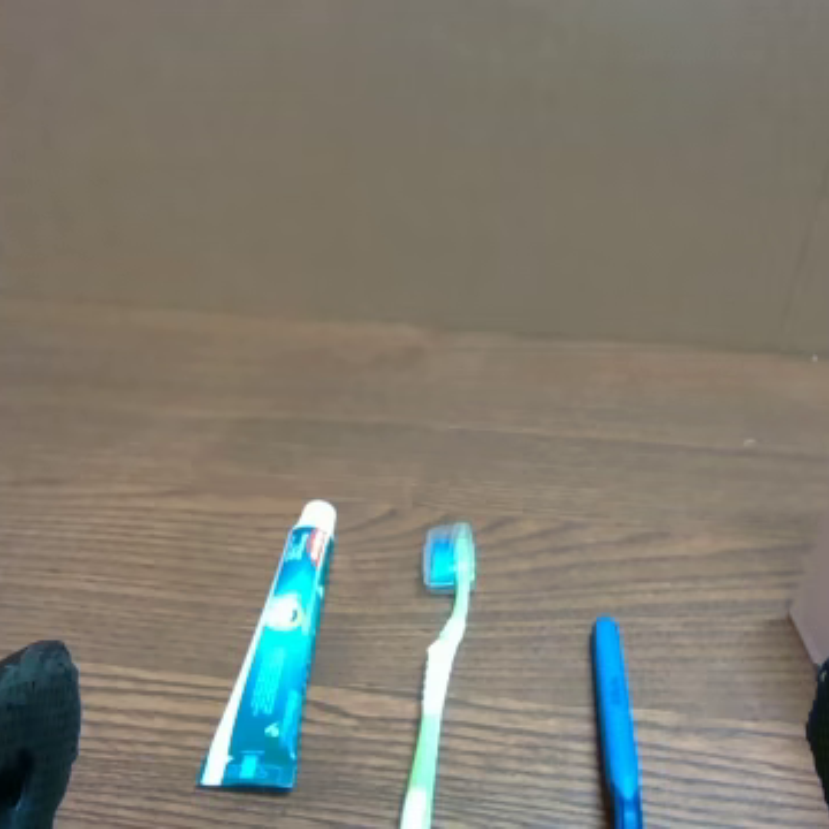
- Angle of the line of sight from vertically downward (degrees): 60 deg
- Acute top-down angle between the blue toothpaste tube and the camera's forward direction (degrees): 8 deg
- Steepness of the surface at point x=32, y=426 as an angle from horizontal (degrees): 0 deg
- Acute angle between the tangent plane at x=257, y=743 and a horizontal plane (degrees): 14 deg
